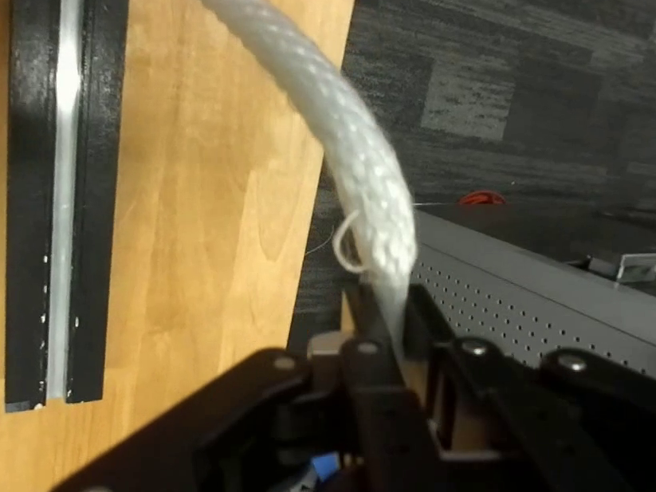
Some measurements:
How far does the groove @ (62, 195) lie from the point of view of this shot? Answer in a sentence.
=> It's roughly 376mm from the lens.
camera to the surface at (184, 234) distance pls
Tell me briefly.
=> 488mm or so.
In terms of distance to the camera, which is greater: the surface at (39, 69) or the surface at (592, 246)? Tell me briefly.
=> The surface at (592, 246), I'd say.
